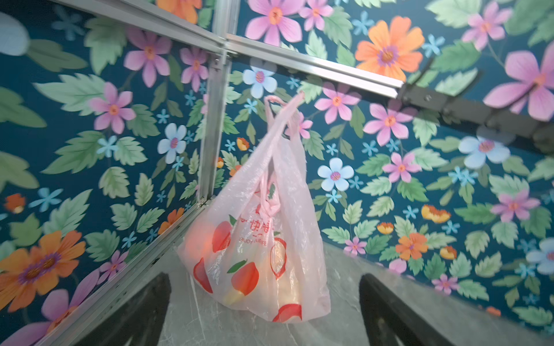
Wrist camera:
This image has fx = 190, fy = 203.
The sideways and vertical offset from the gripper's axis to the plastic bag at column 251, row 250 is 2.3 cm to the left and 16.7 cm down.
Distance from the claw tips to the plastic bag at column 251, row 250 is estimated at 24.6 cm.
